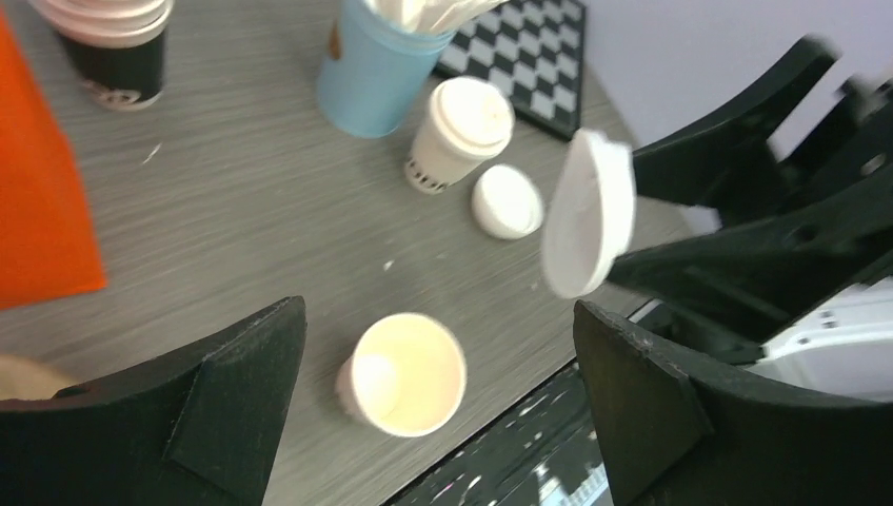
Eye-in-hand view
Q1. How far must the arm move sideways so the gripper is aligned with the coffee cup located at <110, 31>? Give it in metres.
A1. That's 0.239 m to the left.

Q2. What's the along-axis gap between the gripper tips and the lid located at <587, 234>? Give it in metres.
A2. 0.062 m along the approach axis.

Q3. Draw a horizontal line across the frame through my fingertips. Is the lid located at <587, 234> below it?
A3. No.

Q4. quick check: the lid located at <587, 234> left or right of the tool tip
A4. I'd say right.

